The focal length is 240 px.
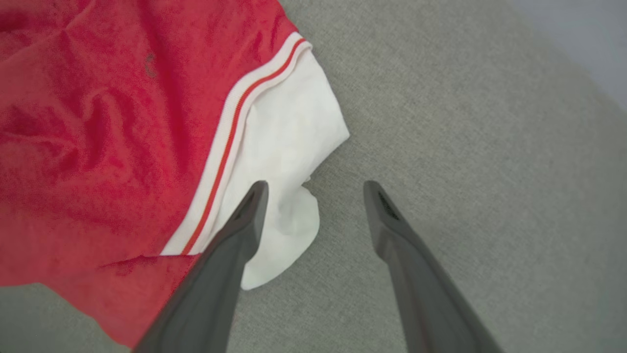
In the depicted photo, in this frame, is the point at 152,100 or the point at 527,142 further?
the point at 527,142

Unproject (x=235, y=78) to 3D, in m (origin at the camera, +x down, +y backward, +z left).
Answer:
(-0.062, -0.155, 0.051)

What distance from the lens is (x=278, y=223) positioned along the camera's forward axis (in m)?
0.148

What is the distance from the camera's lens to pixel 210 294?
6.1cm

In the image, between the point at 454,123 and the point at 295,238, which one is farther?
the point at 454,123

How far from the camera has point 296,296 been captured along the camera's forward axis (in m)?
0.163

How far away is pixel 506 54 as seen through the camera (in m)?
0.191

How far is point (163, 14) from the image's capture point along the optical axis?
0.508ft

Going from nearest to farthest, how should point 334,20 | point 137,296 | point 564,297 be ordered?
1. point 137,296
2. point 334,20
3. point 564,297

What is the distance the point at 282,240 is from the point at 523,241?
0.625ft

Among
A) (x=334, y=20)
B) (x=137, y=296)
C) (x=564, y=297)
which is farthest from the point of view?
(x=564, y=297)

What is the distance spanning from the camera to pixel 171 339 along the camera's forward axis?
50mm

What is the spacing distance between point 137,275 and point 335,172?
144 millimetres

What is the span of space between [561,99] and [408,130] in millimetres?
154

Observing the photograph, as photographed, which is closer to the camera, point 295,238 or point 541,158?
point 295,238

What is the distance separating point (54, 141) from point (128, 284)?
9.9 centimetres

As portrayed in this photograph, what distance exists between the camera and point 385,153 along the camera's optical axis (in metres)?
0.169

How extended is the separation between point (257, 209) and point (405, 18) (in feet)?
0.601

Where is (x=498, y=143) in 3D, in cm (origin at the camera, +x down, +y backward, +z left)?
(-2.3, -18.2, -14.5)

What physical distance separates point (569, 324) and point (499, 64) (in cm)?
23.5

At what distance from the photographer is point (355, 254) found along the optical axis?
166mm

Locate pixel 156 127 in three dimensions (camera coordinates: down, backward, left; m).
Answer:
(-0.029, -0.149, 0.099)

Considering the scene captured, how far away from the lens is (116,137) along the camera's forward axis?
0.472 feet
